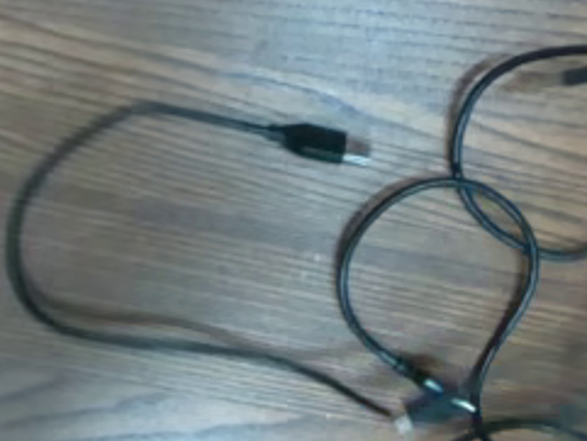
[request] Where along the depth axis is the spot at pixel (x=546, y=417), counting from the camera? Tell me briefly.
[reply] 17 inches.
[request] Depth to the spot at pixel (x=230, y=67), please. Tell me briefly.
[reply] It's roughly 15 inches from the lens.
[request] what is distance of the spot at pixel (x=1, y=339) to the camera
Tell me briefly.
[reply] Around 15 inches.
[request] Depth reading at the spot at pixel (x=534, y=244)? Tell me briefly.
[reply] That's 16 inches.
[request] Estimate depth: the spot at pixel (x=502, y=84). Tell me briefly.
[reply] 15 inches, roughly.
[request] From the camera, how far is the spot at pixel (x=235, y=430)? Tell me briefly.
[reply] About 16 inches.
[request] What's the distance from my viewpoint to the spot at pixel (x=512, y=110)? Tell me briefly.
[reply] It's 15 inches away.
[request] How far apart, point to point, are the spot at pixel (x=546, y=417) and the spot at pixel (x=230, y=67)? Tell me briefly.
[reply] They're about 10 inches apart.
